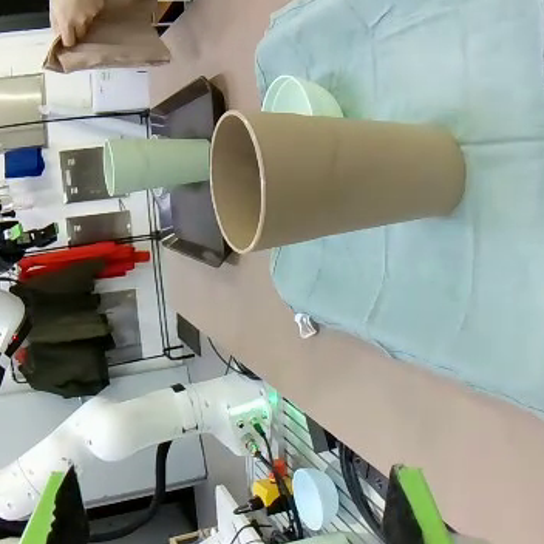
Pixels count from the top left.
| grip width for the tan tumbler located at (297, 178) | 0.069 m |
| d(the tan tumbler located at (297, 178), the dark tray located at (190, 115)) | 0.648 m |
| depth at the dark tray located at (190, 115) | 0.882 m |
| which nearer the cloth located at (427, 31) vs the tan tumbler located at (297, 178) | the tan tumbler |
